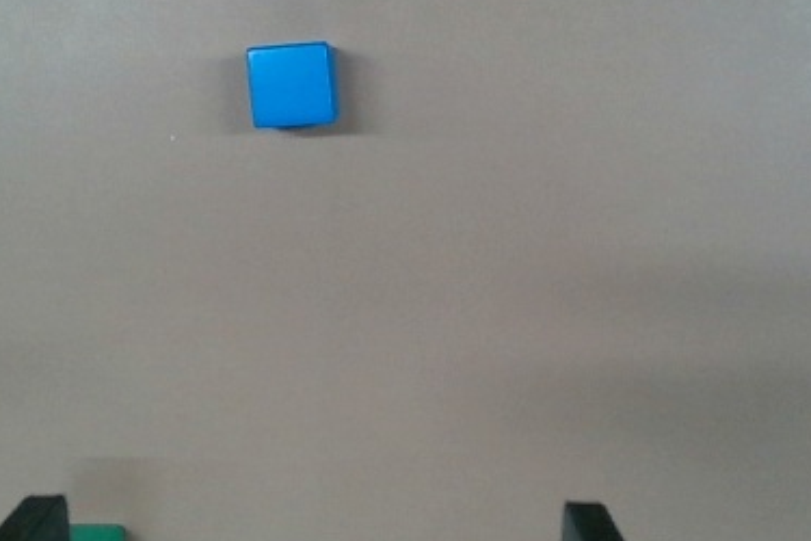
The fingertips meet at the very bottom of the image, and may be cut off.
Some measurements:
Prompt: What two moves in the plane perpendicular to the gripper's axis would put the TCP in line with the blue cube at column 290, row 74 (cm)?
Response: 4 cm left and 11 cm up

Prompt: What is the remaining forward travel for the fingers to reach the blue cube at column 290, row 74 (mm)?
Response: 361 mm

